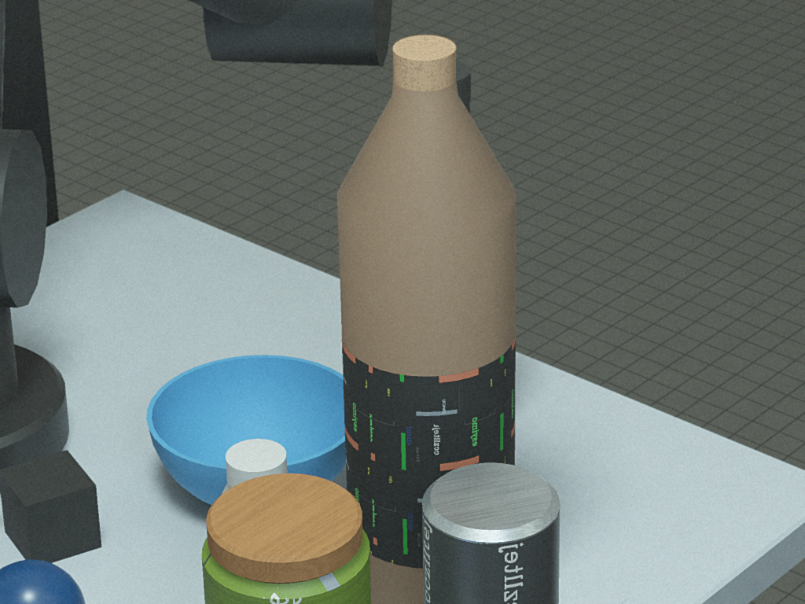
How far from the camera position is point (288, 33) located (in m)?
1.613

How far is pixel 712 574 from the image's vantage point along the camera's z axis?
1.381 m

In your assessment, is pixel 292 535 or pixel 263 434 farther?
pixel 263 434

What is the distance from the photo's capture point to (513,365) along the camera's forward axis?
4.268 feet

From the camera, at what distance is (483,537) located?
1206 mm

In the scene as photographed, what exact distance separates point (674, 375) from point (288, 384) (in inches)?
68.57

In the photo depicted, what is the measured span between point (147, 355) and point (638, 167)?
7.092ft

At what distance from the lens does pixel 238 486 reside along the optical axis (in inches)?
47.65

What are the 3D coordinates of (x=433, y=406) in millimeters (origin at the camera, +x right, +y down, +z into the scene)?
(15, 52, 1274)

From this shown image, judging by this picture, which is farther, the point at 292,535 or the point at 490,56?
the point at 490,56

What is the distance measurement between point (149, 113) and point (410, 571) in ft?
8.562

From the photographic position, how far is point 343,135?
149.33 inches

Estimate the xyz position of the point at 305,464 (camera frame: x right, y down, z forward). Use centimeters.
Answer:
(-5.2, 8.8, 139.3)

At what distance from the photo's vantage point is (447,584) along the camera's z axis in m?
1.226

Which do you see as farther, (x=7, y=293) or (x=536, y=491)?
(x=7, y=293)

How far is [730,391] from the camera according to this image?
314.9 cm

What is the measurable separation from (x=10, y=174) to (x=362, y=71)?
2617mm
